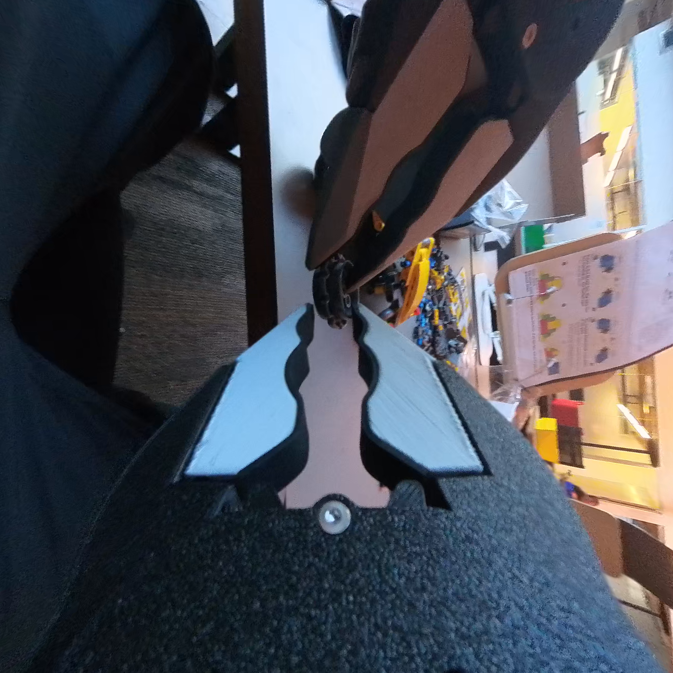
Can you tell how far point (607, 328) is from the camera? (Unit: inches) No need to be exact.
Answer: The depth at point (607, 328) is 23 inches.
Depth of point (503, 353) from the viewer? (Unit: inches) No need to be exact.
Answer: Point (503, 353) is at a depth of 24 inches.
What's the length of the vector from point (644, 337) to point (573, 455)? (Unit: inches) No need to be exact.
Answer: Straight-line distance, point (644, 337) to point (573, 455): 139 inches.
What's the depth to point (644, 337)? (Unit: inches) No need to be exact.
Answer: In camera coordinates, point (644, 337) has a depth of 24 inches.
the depth at point (573, 455)? (Unit: inches) No need to be exact.
Answer: Seen from the camera, point (573, 455) lies at a depth of 125 inches.
What's the camera depth reading for point (624, 103)? (Unit: inches) No need to be exact.
Answer: Looking through the camera, point (624, 103) is about 191 inches away.
